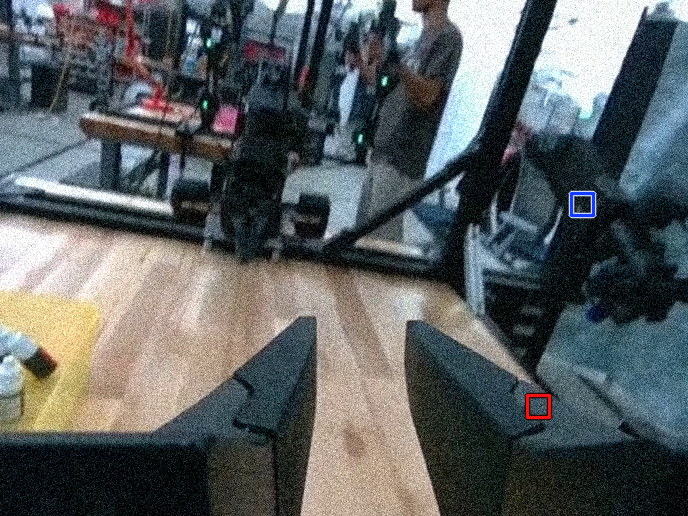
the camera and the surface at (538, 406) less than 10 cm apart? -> Yes
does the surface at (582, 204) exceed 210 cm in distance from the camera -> No
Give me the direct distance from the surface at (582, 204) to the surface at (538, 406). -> 92.4 cm
